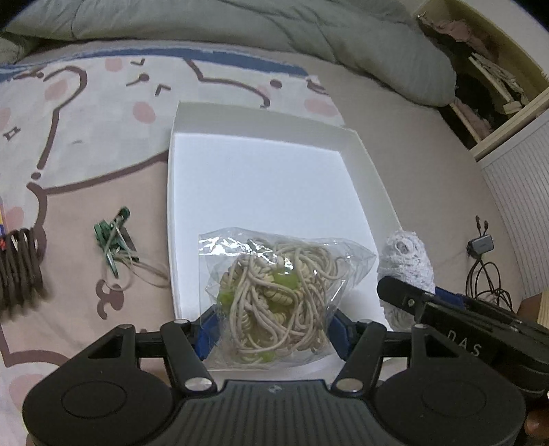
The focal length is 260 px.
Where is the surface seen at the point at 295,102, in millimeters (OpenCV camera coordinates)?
(40, -273, 416)

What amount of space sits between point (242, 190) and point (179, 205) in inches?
3.03

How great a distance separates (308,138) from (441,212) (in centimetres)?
39.0

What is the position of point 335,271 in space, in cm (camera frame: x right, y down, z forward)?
(3.5, 1.2, 14.2)

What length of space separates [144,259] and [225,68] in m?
0.378

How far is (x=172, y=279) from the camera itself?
7.17 inches

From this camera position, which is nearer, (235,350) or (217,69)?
(235,350)

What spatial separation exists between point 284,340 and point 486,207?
103.8 centimetres

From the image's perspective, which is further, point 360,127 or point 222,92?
point 360,127

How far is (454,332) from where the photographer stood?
97 millimetres

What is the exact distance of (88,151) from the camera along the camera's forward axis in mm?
230

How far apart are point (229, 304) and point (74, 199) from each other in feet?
0.720

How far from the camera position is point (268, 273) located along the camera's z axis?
132 millimetres

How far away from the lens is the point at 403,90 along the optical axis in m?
0.727

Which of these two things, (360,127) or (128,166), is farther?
(360,127)

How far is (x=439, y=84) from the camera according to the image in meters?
0.743

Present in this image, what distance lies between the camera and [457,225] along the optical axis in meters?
0.535

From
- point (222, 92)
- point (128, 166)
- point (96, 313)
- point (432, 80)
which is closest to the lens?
point (96, 313)

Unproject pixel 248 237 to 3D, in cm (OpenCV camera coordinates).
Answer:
(-1.4, -0.7, 13.9)

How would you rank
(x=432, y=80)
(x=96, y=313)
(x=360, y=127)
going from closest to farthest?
(x=96, y=313)
(x=360, y=127)
(x=432, y=80)

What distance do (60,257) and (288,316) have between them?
0.219 metres

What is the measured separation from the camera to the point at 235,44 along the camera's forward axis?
0.463 meters

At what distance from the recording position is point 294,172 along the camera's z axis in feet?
1.114
